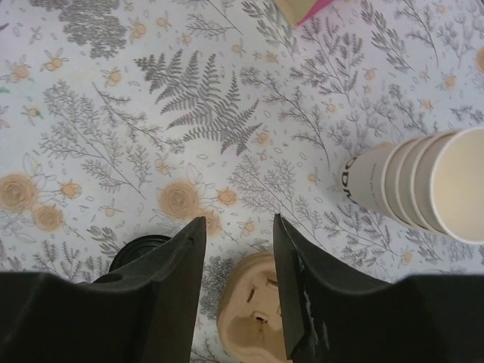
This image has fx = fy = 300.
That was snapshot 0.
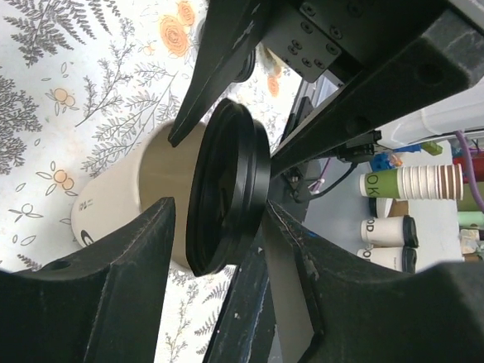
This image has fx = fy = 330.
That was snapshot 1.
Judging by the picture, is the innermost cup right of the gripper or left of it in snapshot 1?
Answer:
Left.
